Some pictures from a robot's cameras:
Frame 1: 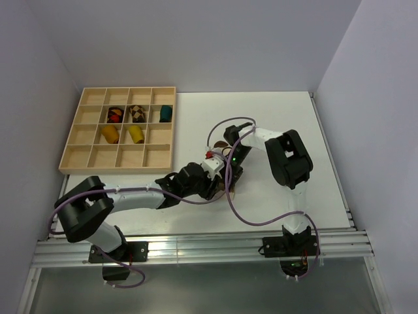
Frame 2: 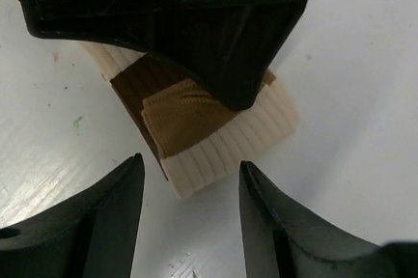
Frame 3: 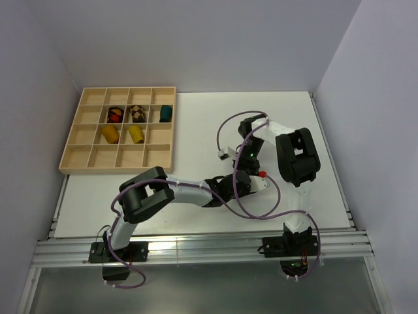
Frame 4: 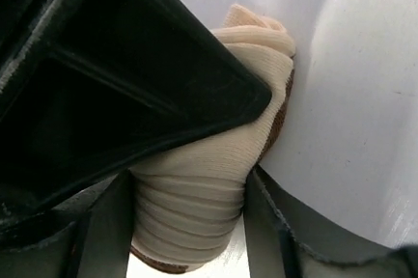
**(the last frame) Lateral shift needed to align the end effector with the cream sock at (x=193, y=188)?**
Right: 0.2 centimeters

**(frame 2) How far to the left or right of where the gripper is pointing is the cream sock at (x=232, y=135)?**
Right: 1.9 centimeters

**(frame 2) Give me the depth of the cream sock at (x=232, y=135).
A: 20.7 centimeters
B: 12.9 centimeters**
A

